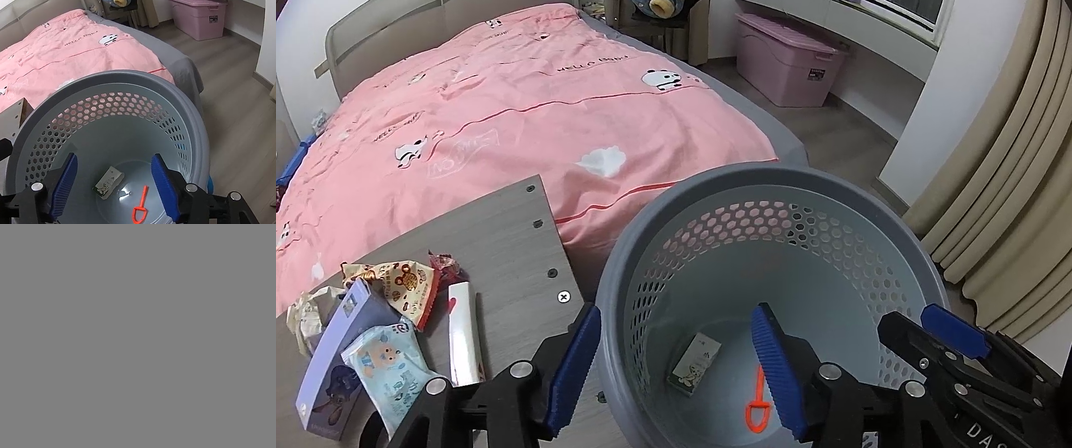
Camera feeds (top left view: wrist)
the small printed carton at (x=108, y=182) distance from lens = 35 cm.
distance camera to the laundry-style basket at (x=52, y=108) = 24 cm.
nearer the camera, the point at (x=11, y=60) or the point at (x=15, y=82) = The point at (x=15, y=82).
the point at (x=213, y=171) distance to camera = 70 cm.
the point at (x=110, y=115) observed depth = 29 cm.
